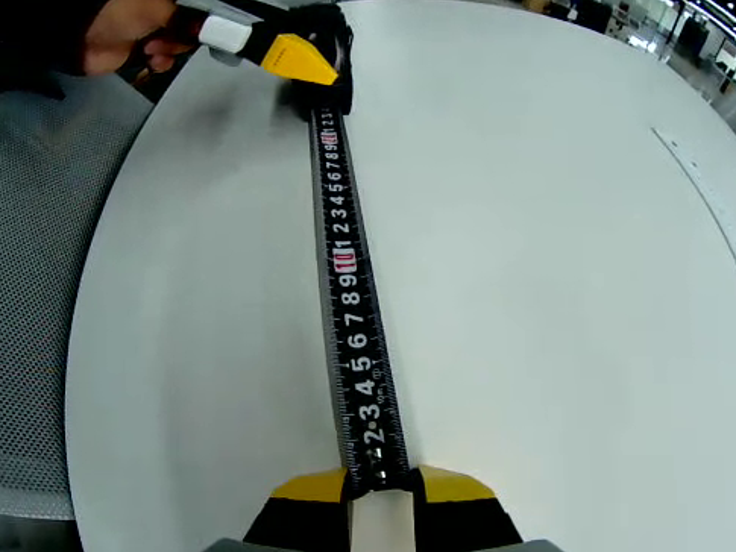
Input: I need to know if the case located at x=342, y=59 is closer than 10 centimetres to the camera.
Output: no
Input: What's the camera depth reading for the spot at pixel x=427, y=379, in cm? A rough figure will do. Don't use digits.
Output: fourteen centimetres
Input: is the camera less than 10 centimetres away from the blade located at x=349, y=281
Output: no
Input: Figure out the depth difference between the spot at pixel x=644, y=252 and the closer spot at pixel x=434, y=445
Answer in cm. A rough figure will do. Don't use digits.
Output: four centimetres
Input: Could you figure out which of the spot at pixel x=375, y=405 and the spot at pixel x=510, y=296 is farther away?
Output: the spot at pixel x=510, y=296
Input: I want to know how far the spot at pixel x=518, y=169 is from the camera. Answer in cm. A rough figure will do. Don't use digits.
Output: nineteen centimetres
Input: Between the spot at pixel x=434, y=445 and the spot at pixel x=510, y=296, what's the distance, in cm? A rough figure will do. Don't use digits.
Output: eight centimetres
